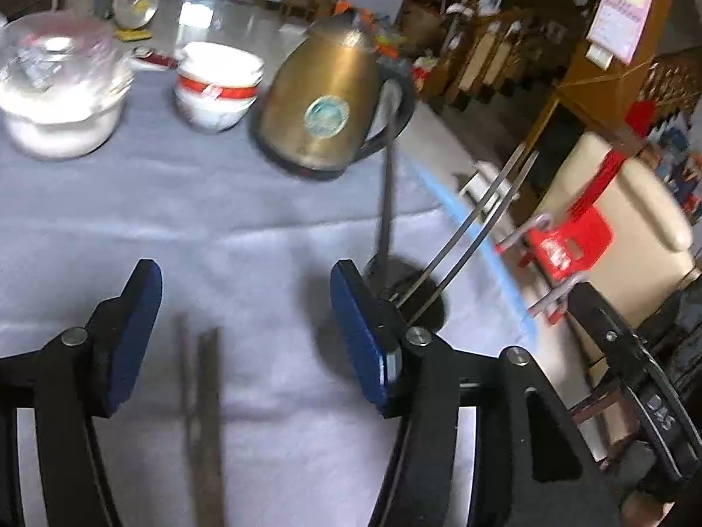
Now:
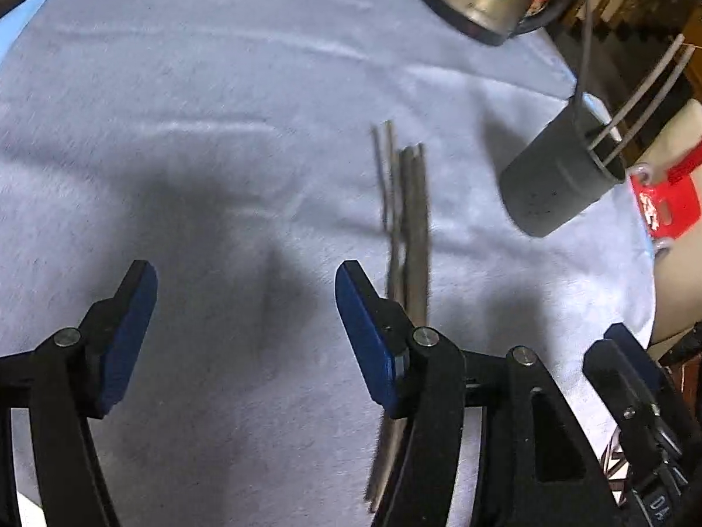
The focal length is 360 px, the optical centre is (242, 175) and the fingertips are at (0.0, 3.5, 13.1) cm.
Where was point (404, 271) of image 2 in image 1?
[198, 444]
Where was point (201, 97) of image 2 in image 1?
[27, 297]
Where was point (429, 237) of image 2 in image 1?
[222, 413]
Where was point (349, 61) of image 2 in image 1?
[160, 244]
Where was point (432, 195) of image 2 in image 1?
[228, 372]
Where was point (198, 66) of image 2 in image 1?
[26, 265]
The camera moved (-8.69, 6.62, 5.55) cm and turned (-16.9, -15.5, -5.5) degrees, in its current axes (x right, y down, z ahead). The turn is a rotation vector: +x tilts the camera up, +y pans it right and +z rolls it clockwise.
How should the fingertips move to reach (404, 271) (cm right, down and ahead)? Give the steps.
Match in image 1: (198, 444)
Lens distortion: too large to triangulate
Depth ≈ 20.9 cm
Right of the camera ≈ 10.4 cm
Down from the camera ≈ 6.2 cm
Offset = (right, down, depth) − fingertips = (10.4, 6.2, 20.9) − (0.0, 3.5, 13.1) = (10.4, 2.7, 7.8) cm
Would the fingertips close on that exact spot? no
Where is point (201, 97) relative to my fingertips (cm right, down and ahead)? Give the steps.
Match in image 1: (27, 297)
Lens distortion: too large to triangulate
Depth ≈ 26.9 cm
Right of the camera ≈ -3.2 cm
Down from the camera ≈ -5.9 cm
Offset = (right, down, depth) − fingertips = (-3.2, -5.9, 26.9) − (0.0, 3.5, 13.1) = (-3.2, -9.4, 13.8) cm
Would the fingertips close on that exact spot? no
